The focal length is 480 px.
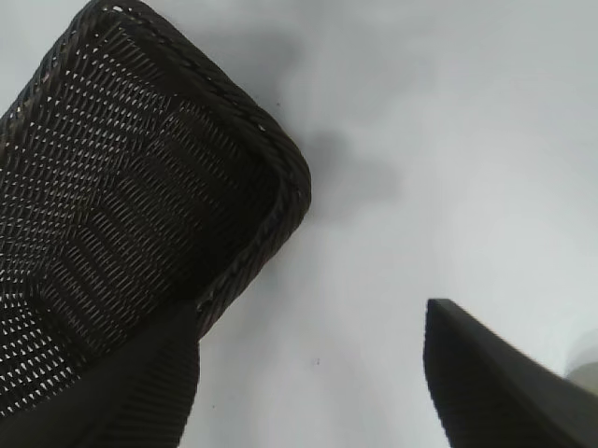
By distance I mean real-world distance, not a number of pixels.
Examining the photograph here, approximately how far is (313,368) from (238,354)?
55 mm

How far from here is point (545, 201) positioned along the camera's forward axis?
29.1cm

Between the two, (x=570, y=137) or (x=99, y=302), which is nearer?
(x=570, y=137)

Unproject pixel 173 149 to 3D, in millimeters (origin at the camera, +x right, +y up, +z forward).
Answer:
(-97, 48, 361)

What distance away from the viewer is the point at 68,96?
31.3cm

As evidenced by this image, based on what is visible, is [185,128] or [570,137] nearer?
[570,137]

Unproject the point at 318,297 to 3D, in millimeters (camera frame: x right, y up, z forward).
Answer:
(11, -57, 326)

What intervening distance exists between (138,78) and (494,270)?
271 mm

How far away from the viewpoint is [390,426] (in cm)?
30.6

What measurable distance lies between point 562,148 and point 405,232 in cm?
10.6

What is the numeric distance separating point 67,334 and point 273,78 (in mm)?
249

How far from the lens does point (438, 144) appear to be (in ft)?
1.028

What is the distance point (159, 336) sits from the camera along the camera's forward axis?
0.360 feet

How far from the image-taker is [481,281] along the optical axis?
297 mm

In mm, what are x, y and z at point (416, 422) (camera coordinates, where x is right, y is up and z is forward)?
(71, -131, 302)

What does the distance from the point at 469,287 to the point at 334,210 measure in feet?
0.326

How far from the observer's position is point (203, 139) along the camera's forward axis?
1.165 ft

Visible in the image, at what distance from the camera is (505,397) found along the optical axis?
0.081 meters

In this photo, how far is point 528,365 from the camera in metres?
0.088

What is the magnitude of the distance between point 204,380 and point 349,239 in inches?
5.75
